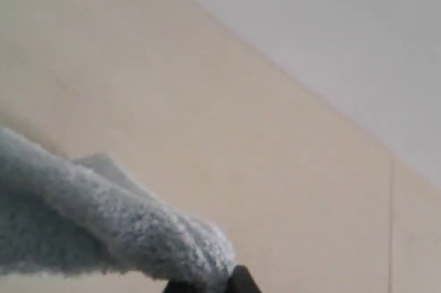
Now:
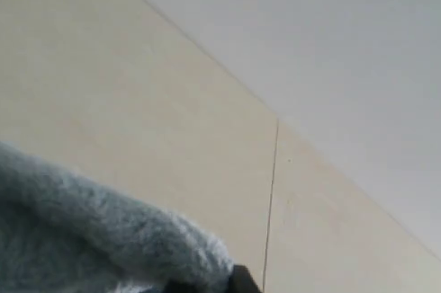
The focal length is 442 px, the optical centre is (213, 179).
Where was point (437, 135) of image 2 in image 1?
out of view
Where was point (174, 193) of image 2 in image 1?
[287, 222]
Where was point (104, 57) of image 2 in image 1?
[215, 98]
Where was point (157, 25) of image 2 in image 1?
[260, 67]
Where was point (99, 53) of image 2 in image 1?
[210, 96]
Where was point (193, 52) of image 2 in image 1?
[295, 89]
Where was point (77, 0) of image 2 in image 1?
[189, 52]
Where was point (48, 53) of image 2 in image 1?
[167, 99]
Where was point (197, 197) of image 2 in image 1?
[310, 226]
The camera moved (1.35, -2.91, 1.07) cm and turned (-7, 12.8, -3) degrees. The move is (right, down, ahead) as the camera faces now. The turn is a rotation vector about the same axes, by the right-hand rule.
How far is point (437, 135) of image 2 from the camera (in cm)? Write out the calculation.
In image 1: out of view, so can't triangulate
Depth by eye: about 68.9 cm
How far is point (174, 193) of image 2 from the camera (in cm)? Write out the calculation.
In image 1: (287, 222)
Lens distortion: small
With the camera's turn undone = (287, 222) rotated by (7, -12.8, 3) degrees = (186, 169)
Parallax in y = 169 - 193 = -24 px
Pixels from centre = 169 - 179 = -10 px
Depth = (focal length * move down - pixels from centre * move ahead) / parallax = (442 * (-2.91) - (-10) * 1.07) / (-24) = (-1286.22 - (-10.7)) / (-24) = -1275.52 / (-24) = 53.1 cm
